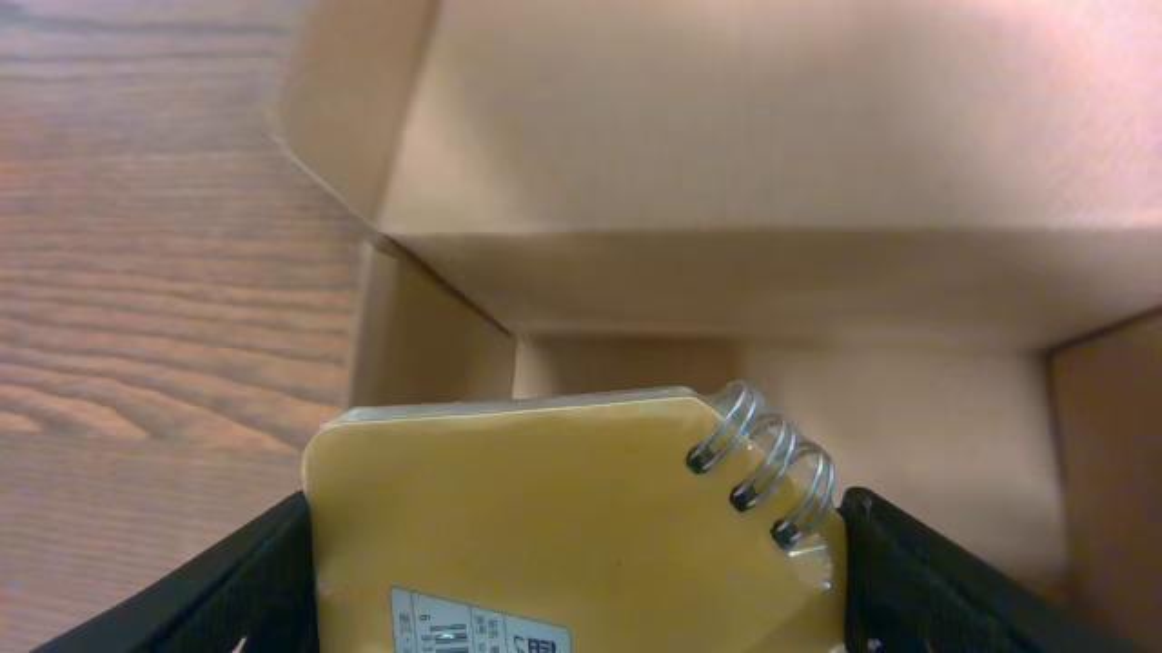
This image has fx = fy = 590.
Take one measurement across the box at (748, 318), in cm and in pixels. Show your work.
True size ≈ 19.2 cm
Edges: (360, 318), (1126, 318)
Size in pixels = 1126 - 360 = 766 px
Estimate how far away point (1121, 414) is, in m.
0.155
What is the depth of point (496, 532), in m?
0.080
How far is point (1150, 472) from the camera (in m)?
0.146
